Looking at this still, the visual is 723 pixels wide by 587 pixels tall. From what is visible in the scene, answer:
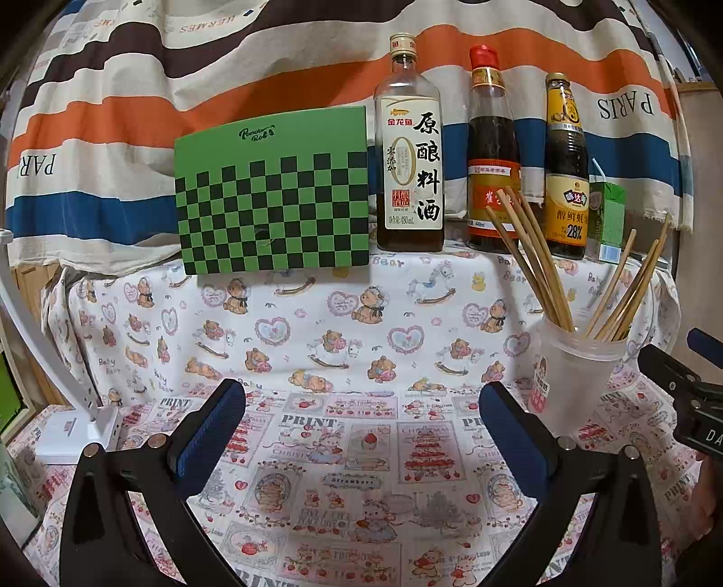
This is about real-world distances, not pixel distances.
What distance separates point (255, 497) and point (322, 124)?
0.944ft

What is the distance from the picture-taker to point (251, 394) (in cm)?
28.4

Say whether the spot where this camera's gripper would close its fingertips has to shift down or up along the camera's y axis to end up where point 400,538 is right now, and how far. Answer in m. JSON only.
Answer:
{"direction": "down", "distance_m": 0.118}

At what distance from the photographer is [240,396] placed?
0.100 meters

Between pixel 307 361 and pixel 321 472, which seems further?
pixel 307 361

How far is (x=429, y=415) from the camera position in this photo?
0.823 ft

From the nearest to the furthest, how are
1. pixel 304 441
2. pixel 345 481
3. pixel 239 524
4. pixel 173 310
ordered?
pixel 239 524, pixel 345 481, pixel 304 441, pixel 173 310

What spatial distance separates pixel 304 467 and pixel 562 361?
9.17 inches

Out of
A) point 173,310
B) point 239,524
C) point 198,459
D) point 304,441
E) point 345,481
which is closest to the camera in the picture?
point 198,459

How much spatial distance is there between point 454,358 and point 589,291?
0.192 m

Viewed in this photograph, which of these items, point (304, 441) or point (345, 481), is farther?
point (304, 441)

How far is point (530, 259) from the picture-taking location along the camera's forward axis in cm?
19.3

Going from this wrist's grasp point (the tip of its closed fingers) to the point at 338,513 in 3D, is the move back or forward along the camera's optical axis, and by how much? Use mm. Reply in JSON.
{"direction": "forward", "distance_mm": 21}

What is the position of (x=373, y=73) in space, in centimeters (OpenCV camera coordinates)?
(1.9, -30.2, 27.6)

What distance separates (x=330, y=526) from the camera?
0.460 ft

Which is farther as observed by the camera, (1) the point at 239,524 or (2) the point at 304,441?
(2) the point at 304,441

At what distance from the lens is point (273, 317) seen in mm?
261

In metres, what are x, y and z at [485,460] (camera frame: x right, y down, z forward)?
(0.105, 0.133, 0.186)

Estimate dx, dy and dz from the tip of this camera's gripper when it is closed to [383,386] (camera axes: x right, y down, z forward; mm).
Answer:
(26, 58, 162)

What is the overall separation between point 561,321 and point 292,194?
0.243 metres

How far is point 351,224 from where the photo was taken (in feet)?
0.698

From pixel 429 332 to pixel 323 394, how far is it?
0.131 meters

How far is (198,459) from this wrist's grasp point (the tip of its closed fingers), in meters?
0.084

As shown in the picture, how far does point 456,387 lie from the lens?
29.2cm

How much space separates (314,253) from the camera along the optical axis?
0.221m

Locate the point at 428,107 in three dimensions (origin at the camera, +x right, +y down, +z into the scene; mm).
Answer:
(68, -191, 219)

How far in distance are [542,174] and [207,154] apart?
0.365 m
